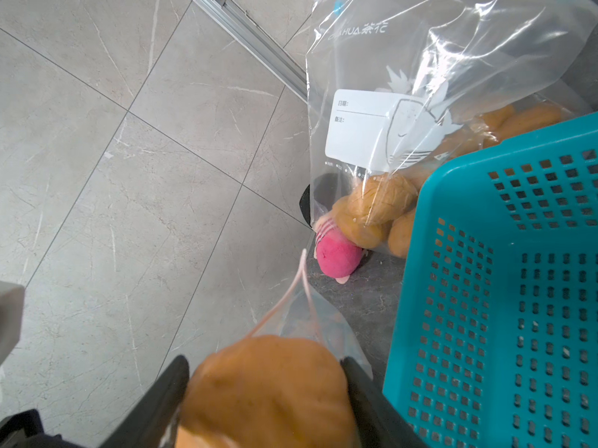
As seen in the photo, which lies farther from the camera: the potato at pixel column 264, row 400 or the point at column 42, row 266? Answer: The point at column 42, row 266 is further away.
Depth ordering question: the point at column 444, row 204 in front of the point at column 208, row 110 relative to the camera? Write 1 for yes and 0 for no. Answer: 1
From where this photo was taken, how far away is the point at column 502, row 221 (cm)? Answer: Approximately 26.4 cm.
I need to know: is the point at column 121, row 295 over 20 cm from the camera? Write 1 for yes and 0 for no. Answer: 1
